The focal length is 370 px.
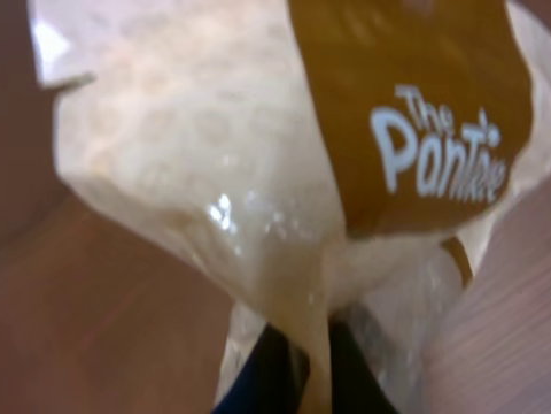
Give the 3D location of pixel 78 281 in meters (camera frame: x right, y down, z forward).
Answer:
(-0.231, 0.087, 0.455)

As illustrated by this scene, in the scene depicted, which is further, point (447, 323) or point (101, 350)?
point (101, 350)

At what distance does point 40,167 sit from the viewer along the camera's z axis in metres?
0.441

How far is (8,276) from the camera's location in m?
0.491

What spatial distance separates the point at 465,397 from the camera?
1.002ft

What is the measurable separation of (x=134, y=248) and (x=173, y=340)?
11.4 cm

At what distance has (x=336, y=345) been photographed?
0.250ft

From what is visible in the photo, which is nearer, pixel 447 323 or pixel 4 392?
pixel 447 323

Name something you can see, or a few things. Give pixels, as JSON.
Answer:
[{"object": "clear bag", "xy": [280, 173]}]

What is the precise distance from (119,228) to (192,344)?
0.161 m

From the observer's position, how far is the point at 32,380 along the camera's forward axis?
1.476 feet

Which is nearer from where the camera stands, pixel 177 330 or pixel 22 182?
pixel 177 330

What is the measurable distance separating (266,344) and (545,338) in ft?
1.066

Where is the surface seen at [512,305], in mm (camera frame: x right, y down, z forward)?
(205, 85, 306)

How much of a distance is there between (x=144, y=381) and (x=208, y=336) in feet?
0.288

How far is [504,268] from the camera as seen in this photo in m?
0.313

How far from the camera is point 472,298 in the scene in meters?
0.317

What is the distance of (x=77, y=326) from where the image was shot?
0.444 meters
